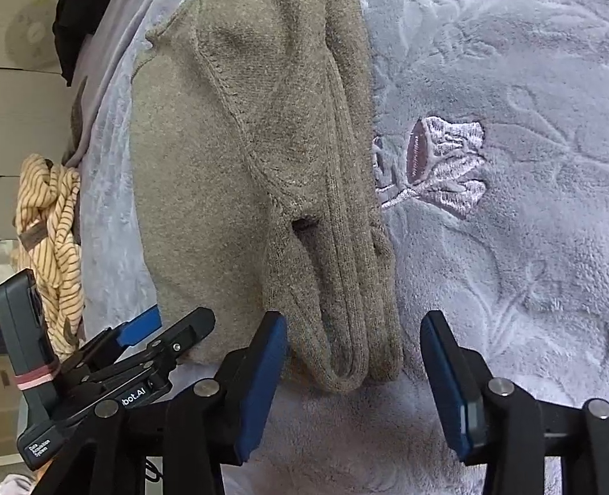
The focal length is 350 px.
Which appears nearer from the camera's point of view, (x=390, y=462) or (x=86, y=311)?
(x=390, y=462)

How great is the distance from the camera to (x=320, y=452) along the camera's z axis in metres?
0.164

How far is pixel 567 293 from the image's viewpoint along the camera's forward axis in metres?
0.098

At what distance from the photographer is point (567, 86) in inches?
3.64

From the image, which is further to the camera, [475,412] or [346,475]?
[346,475]

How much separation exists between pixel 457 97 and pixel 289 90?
2.93 inches

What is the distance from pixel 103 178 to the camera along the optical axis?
557mm

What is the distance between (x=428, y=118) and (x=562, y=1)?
0.278ft

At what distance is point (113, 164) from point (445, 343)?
55.1cm

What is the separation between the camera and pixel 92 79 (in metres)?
0.664

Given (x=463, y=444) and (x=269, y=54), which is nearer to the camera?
(x=463, y=444)

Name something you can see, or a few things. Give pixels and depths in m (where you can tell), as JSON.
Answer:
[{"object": "embroidered flower", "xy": [434, 162], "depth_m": 0.140}, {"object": "sweater", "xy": [258, 162], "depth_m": 0.150}, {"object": "striped yellow garment", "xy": [47, 231]}]

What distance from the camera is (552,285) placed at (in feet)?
0.337

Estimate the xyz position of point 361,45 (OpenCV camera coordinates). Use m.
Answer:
(0.026, -0.101, 0.154)

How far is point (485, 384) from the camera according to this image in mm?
73

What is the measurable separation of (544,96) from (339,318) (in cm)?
12.2

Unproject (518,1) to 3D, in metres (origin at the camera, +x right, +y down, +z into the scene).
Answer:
(0.087, -0.106, 0.102)

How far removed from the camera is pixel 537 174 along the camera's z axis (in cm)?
10.6
